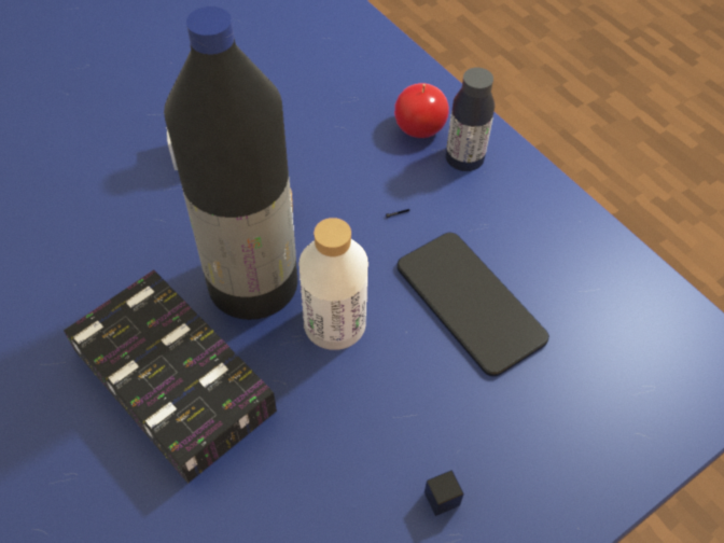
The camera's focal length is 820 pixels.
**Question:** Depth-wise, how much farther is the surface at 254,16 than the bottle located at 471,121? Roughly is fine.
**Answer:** ~205 mm

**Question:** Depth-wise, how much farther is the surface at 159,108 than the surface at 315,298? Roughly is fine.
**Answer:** ~240 mm

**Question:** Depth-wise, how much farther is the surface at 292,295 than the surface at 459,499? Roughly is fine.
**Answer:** ~129 mm

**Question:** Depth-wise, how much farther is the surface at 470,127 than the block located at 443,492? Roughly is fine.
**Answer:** ~182 mm

